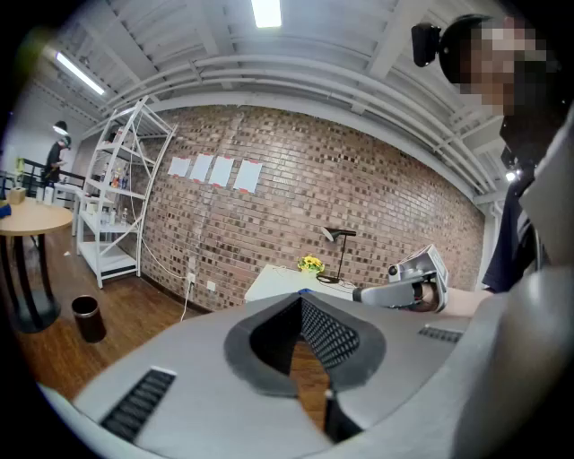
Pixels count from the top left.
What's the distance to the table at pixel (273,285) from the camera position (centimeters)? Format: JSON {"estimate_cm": 77.9}
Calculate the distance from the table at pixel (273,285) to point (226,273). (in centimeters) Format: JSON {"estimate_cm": 65.2}
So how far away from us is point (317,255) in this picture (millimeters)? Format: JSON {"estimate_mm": 1211}
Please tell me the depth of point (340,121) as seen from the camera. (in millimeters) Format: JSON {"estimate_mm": 1263}
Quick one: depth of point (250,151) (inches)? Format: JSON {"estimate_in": 47.2}
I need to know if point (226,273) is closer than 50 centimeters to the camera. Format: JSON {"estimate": false}
